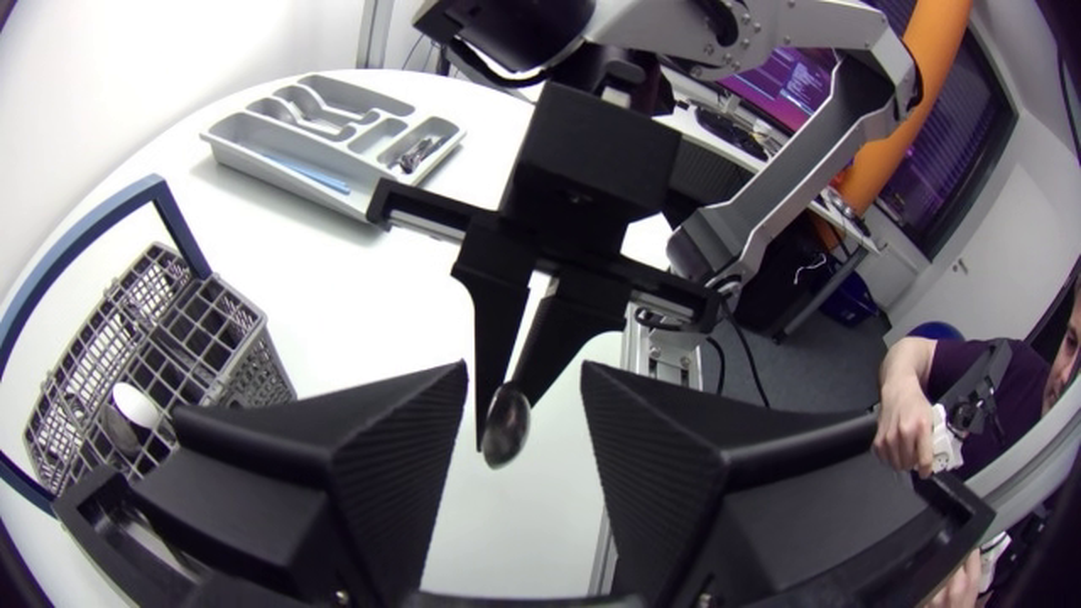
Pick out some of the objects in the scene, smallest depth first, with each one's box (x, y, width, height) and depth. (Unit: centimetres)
grey cutlery tray: [201, 74, 265, 147], 45.3 cm
black keyboard: [694, 106, 75, 54], 127.0 cm
computer monitor: [714, 47, 122, 88], 128.6 cm

